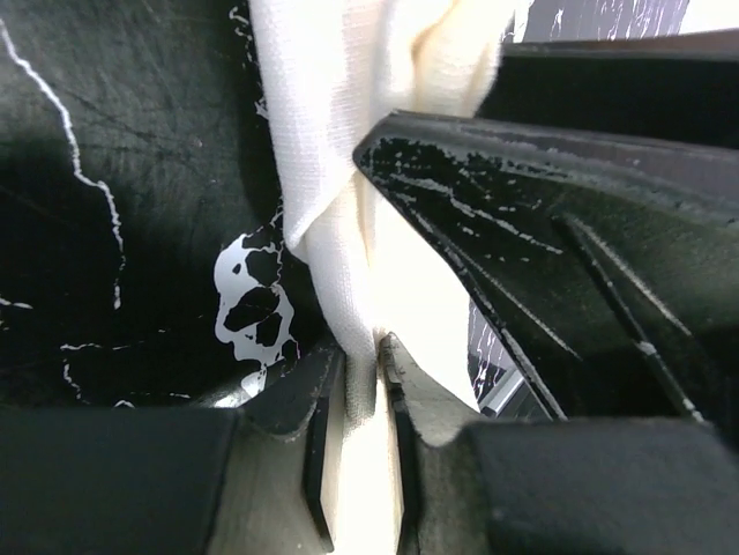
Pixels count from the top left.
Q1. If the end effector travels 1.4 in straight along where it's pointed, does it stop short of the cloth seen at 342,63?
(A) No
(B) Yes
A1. A

